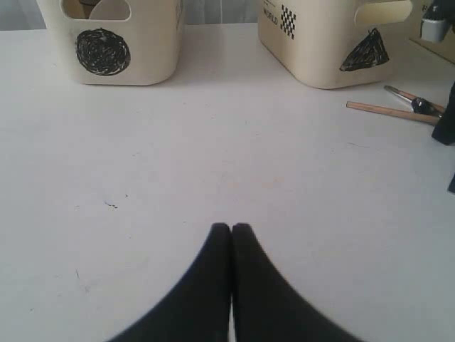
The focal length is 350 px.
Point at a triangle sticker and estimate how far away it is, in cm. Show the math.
Position in the image: (365, 50)
Edge pixels: (345, 58), (383, 44)
Size in the image = sqrt((383 - 345)^2 + (58 - 44)^2) = 40 px
True size ≈ 5.2 cm
Depth = focal length * true size / size in the image = 350 * 5.2 / 40 = 45.5 cm
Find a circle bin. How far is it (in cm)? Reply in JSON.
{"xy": [143, 42], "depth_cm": 43.6}
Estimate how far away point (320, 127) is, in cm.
41.6
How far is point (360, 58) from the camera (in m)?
0.457
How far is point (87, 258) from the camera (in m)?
0.263
